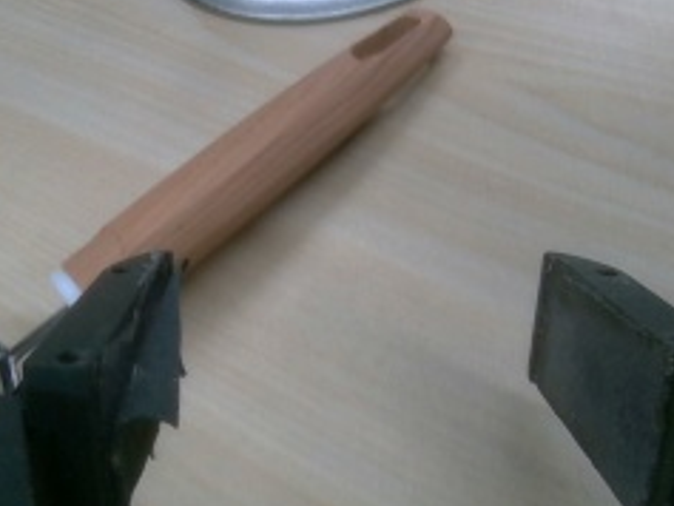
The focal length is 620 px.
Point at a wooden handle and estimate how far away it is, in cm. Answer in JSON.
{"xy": [217, 191], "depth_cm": 14.3}
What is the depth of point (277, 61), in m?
0.186
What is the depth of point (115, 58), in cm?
20.4
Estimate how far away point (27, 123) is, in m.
0.200
